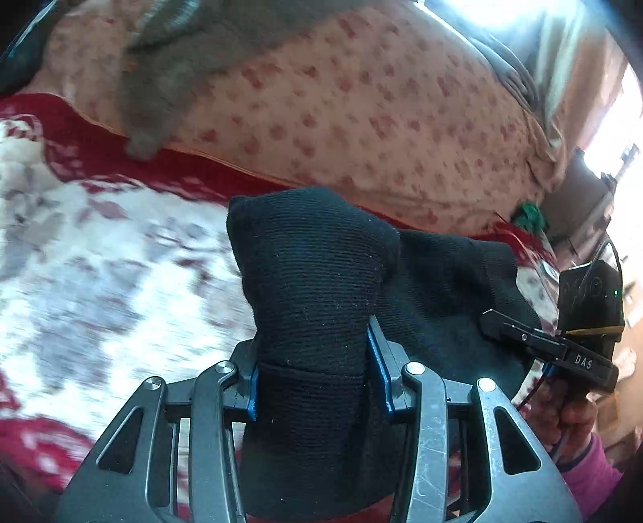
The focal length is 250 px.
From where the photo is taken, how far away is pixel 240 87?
340 millimetres

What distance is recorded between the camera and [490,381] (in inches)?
2.58

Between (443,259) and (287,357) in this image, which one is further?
(443,259)

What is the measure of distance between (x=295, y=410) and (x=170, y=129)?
439mm

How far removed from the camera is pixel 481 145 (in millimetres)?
523

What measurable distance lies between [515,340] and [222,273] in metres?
0.262

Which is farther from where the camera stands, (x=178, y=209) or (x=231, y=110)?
(x=231, y=110)

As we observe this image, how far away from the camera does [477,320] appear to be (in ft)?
0.506

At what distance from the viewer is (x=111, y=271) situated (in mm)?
173

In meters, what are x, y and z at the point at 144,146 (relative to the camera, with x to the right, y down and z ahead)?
(-0.285, -0.192, 0.297)

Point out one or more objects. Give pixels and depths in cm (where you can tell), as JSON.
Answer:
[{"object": "bed", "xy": [101, 282]}, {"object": "black pants", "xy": [318, 290], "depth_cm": 9.0}]

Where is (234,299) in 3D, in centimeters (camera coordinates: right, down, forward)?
(-7.7, 3.3, 22.0)

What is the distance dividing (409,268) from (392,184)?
1.217 ft

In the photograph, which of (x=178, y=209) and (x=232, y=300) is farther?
(x=178, y=209)

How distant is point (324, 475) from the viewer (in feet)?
0.226

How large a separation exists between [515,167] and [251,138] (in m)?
0.785

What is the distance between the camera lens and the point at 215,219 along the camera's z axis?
0.287 meters

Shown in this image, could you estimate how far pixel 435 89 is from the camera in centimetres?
41.9
